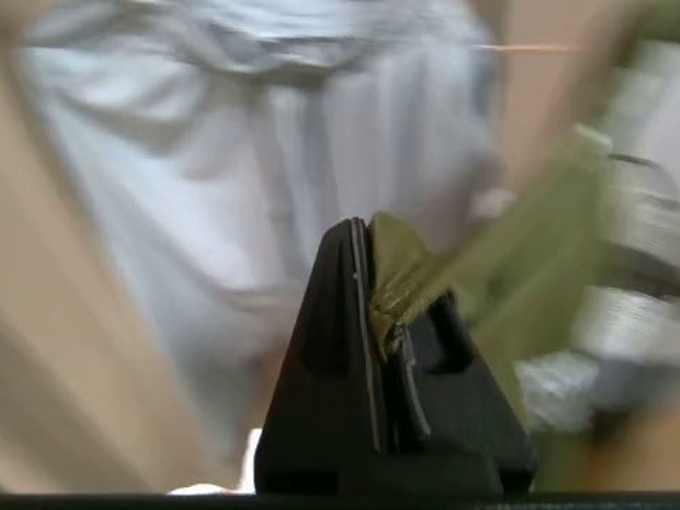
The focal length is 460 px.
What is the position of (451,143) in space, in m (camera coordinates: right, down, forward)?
(0.098, -0.098, 0.409)

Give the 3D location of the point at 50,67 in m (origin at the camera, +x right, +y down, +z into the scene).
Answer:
(-0.273, -0.177, 0.431)

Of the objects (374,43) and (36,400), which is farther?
(36,400)

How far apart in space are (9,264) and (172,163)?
267 mm

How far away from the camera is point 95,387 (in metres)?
0.749

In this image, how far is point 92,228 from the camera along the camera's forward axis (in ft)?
1.745

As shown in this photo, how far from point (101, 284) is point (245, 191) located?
0.226 metres

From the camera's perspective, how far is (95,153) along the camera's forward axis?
0.489 meters

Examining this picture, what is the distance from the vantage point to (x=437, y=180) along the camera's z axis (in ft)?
1.442

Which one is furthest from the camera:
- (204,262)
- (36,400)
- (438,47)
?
(36,400)

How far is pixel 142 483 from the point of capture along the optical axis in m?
0.927

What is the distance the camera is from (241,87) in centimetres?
41.7

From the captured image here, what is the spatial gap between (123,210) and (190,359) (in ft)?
0.869

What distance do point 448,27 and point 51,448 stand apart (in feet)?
2.659

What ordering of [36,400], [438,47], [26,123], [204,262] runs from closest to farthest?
[438,47] < [26,123] < [204,262] < [36,400]

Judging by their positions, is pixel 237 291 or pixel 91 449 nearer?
pixel 237 291

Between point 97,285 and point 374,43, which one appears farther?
point 97,285

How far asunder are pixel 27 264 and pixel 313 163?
1.344 feet

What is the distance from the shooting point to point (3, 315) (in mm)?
616

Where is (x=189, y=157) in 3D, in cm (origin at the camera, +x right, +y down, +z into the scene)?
(-16.6, -10.7, 50.8)

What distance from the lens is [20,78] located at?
445 mm

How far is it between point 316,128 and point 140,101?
170 millimetres

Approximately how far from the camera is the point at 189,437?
33.90 inches
